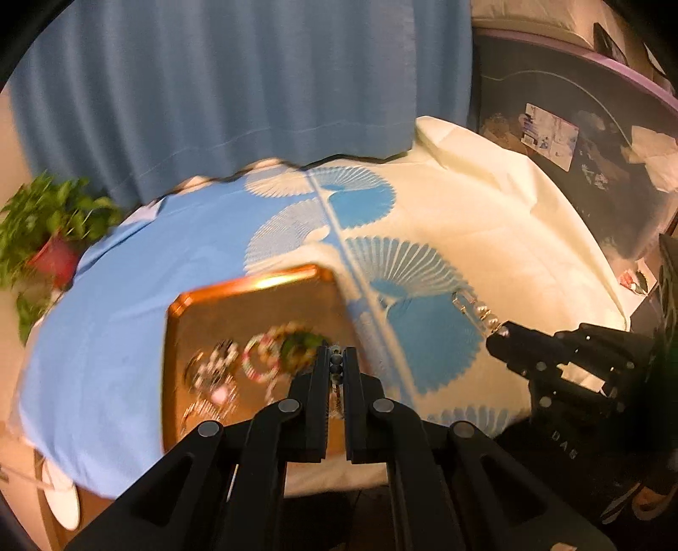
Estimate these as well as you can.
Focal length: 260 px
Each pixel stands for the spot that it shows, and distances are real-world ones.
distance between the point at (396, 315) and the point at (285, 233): 24.1 centimetres
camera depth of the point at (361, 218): 46.1 centimetres
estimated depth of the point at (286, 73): 40.9 centimetres
